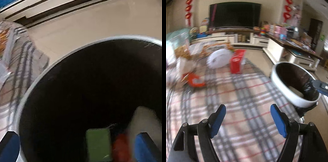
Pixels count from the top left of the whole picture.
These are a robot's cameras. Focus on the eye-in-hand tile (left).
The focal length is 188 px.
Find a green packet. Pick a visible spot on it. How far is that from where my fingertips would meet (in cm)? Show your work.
Where the fingertips would meet: at (77, 135), depth ≈ 12.9 cm
Green packet: at (98, 145), depth ≈ 24.9 cm
Ahead = object depth − fingertip depth = 24.9 − 12.9 = 12.0 cm
Right of the fingertips ≈ 3.1 cm
Down from the fingertips ≈ 4.8 cm
Straight-line distance = √(ahead² + right² + down²) = √(12.0² + 3.1² + 4.8²) = 13.3 cm
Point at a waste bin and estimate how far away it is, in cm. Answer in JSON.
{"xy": [111, 116], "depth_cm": 29.9}
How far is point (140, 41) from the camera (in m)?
0.217
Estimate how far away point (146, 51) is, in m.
0.219
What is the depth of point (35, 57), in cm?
42.8
